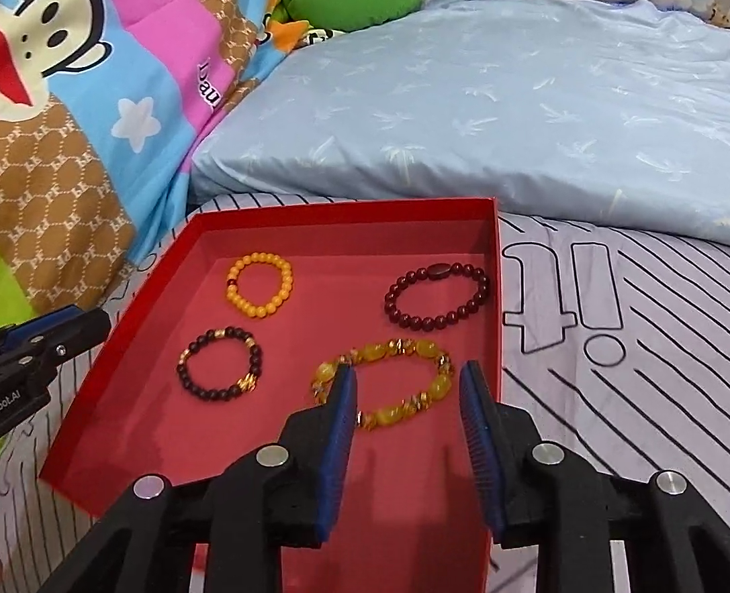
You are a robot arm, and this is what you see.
Along the optical axis, what's the offset from point (170, 374) to point (72, 178)? Use a full sentence. Answer: The additional distance from the camera to point (72, 178), beyond point (170, 374), is 4.7 cm.
quick check: point (66, 398) or point (121, 442) closer to cam? Use a full sentence. Answer: Looking at point (66, 398) and point (121, 442), what sits nearer the lens is point (121, 442).
Estimate depth: point (457, 66). Use a full sentence. Answer: The depth of point (457, 66) is 48.0 cm.
Point (315, 163) is how far from the camera? Use a full sentence. Answer: Point (315, 163) has a depth from the camera of 37.2 cm.
For this image, is point (511, 341) less than 30 cm away from the camera? (yes/no) Answer: yes
